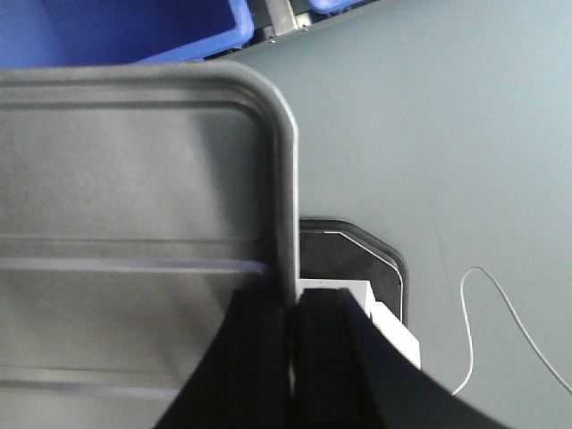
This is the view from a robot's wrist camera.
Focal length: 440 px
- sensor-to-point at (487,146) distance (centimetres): 92.7
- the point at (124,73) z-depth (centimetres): 11.1
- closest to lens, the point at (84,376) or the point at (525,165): point at (84,376)
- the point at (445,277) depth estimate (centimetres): 100.3
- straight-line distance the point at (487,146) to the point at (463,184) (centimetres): 9.3
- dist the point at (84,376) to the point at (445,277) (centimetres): 95.9
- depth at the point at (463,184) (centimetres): 93.7
